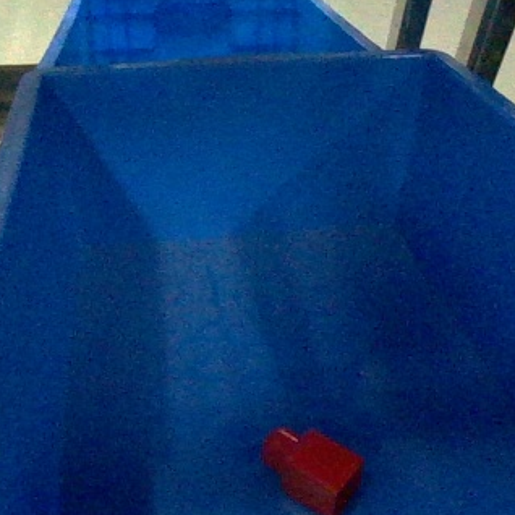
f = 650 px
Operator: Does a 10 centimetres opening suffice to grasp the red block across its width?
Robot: Yes
